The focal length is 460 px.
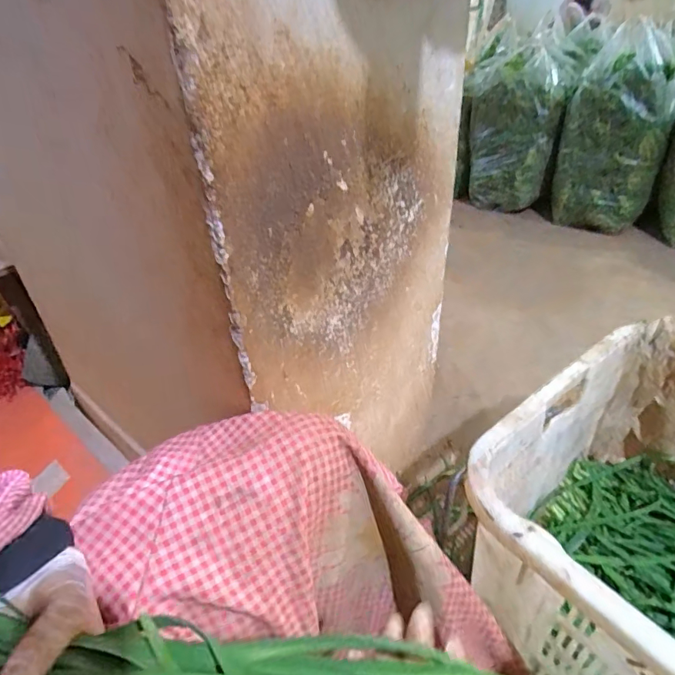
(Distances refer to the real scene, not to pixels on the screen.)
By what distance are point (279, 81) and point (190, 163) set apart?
0.09 m

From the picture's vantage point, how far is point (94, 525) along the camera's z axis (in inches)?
14.22

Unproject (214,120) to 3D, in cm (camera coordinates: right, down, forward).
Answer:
(-7.8, -13.8, 28.9)

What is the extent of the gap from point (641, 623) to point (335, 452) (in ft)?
0.88

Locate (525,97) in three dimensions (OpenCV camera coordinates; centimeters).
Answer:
(63.4, -81.3, 154.6)

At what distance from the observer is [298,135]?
1.140 ft

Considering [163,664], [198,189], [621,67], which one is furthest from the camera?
[621,67]

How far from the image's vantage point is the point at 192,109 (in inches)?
10.84

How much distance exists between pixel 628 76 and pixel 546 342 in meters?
0.87

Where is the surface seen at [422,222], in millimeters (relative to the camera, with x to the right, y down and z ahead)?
(103, -140, 558)

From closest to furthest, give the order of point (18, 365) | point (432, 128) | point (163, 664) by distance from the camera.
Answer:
point (163, 664) → point (432, 128) → point (18, 365)

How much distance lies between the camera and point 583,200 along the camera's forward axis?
1505 millimetres

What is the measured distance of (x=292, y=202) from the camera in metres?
0.37

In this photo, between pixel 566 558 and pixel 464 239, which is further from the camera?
pixel 464 239

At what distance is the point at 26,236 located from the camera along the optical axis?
2.447ft

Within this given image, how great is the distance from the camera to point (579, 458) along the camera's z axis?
0.73 meters

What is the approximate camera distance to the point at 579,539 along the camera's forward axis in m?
0.65

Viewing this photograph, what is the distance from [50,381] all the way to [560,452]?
3.464 feet

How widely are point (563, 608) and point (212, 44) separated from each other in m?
0.54

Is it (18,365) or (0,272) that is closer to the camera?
(0,272)

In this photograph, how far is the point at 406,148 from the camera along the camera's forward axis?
47.5 cm

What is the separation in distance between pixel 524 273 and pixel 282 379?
46.73 inches

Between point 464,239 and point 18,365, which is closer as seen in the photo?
point 18,365
